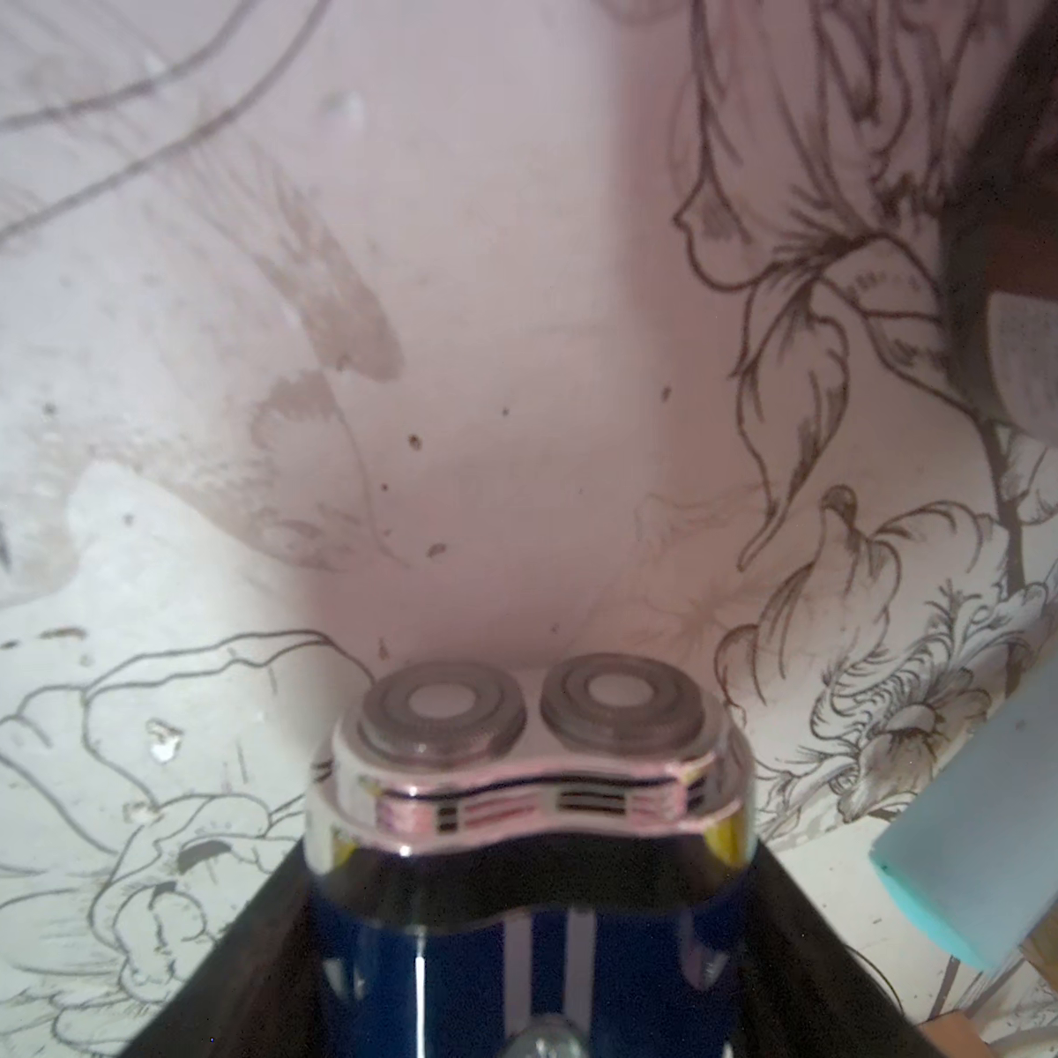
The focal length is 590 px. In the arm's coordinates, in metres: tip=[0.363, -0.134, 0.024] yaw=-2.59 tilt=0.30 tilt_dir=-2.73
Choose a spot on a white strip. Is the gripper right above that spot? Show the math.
White strip: at (581, 1004)
Where the gripper would land: (510, 777)
Gap right in the picture ≈ -0.004 m
Gap up in the picture ≈ 0.021 m (as if seen from straight overhead; perspective puts the point's pixel below the landing spot)
Picture right, in the arm's axes = (cos(yaw), sin(yaw)) = (cos(-2.59), sin(-2.59)) = (-0.852, -0.524)
Picture up, in the arm's axes = (-sin(yaw), cos(yaw)) = (0.524, -0.852)
Move = gap right × picture right + gap up × picture up = -0.004 × (-0.852, -0.524) + 0.021 × (0.524, -0.852) = (0.014, -0.016) m
New position = tip + move = (0.363, -0.134) + (0.014, -0.016) = (0.377, -0.150) m
Distance to move = √(0.014² + (-0.016)²) = 0.021 m
Lined up (within 0.02 m)? 0.021 ≥ 0.02, so no
